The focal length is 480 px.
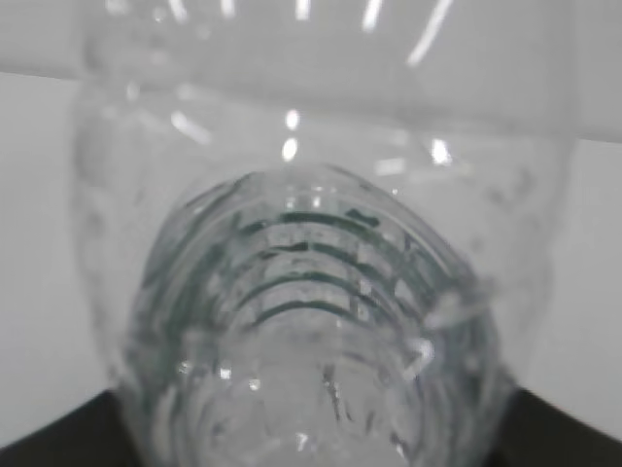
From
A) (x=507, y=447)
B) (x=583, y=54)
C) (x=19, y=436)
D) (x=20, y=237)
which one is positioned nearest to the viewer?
(x=507, y=447)

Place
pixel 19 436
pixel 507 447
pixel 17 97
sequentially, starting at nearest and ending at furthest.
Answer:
pixel 507 447 → pixel 19 436 → pixel 17 97

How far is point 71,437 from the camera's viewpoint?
0.212ft

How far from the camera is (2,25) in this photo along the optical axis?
49.0cm

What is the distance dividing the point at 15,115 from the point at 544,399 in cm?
47.7

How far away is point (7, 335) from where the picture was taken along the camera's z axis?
24.9 centimetres

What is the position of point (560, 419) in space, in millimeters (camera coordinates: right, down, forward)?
(35, 29, 68)

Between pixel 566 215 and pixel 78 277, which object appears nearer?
pixel 78 277

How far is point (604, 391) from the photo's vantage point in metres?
0.227

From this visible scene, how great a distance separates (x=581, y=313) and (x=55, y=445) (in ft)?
0.896

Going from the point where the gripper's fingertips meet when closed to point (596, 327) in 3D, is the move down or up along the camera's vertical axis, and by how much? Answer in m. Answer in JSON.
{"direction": "down", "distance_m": 0.034}

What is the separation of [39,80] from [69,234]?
0.279 meters

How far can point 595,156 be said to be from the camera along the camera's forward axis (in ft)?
1.318

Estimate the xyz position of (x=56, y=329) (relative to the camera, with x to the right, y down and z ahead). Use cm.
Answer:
(-13.5, 5.9, 25.2)

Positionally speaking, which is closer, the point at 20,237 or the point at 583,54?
the point at 20,237

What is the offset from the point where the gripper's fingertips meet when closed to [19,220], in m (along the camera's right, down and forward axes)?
(-0.196, -0.023, 0.203)

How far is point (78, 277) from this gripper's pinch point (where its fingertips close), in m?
0.211

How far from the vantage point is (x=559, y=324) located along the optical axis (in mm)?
260

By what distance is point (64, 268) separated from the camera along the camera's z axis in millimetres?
288

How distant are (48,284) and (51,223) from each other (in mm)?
61

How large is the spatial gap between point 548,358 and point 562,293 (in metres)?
0.051

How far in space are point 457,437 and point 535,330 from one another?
21.0 cm

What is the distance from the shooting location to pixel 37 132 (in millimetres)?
419

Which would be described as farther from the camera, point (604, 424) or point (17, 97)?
point (17, 97)

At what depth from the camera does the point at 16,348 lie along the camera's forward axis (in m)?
0.242

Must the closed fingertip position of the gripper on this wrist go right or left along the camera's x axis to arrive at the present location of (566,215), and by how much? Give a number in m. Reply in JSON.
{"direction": "right", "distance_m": 0.178}

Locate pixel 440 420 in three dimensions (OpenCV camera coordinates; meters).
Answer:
(0.021, 0.034, 0.081)
